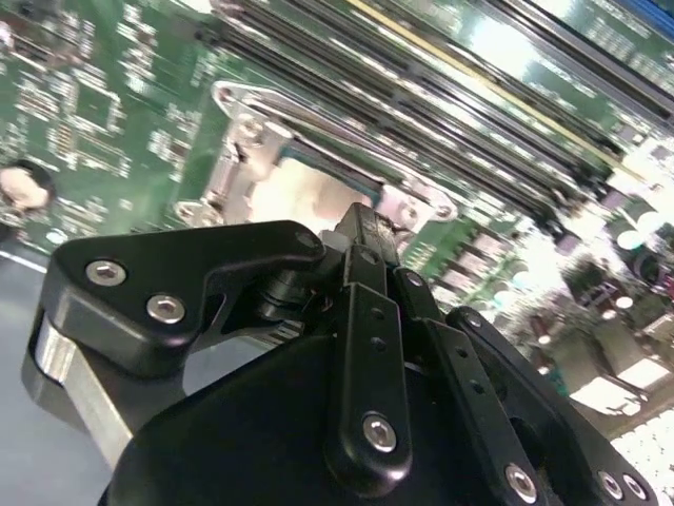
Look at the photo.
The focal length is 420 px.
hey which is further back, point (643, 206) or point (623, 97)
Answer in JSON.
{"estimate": "point (643, 206)"}

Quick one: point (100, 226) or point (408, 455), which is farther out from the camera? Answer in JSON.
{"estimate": "point (100, 226)"}

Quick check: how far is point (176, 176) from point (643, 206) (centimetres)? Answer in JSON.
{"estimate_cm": 18.7}

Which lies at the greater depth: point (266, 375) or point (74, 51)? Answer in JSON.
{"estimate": "point (74, 51)"}

